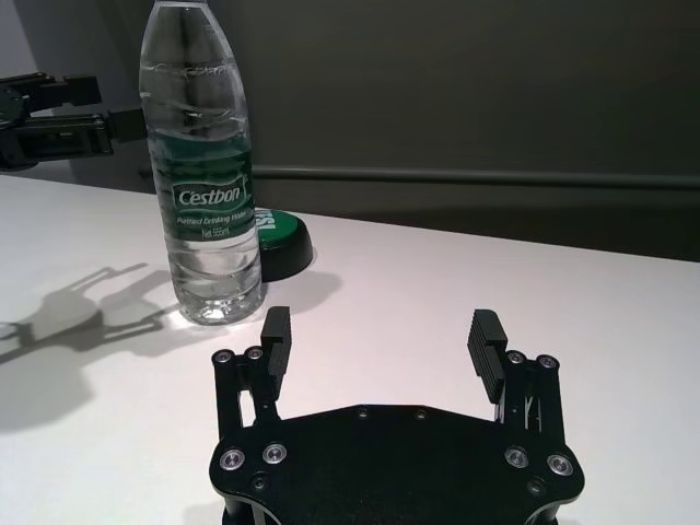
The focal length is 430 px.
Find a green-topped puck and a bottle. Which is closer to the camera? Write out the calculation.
Green-topped puck: pixel (282, 234), depth ≈ 36.7 cm
Bottle: pixel (193, 98), depth ≈ 23.5 cm
Compare the depths: 23.5 < 36.7
Closer: bottle
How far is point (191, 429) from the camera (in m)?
0.229
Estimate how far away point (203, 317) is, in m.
0.308
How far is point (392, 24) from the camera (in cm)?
75.6
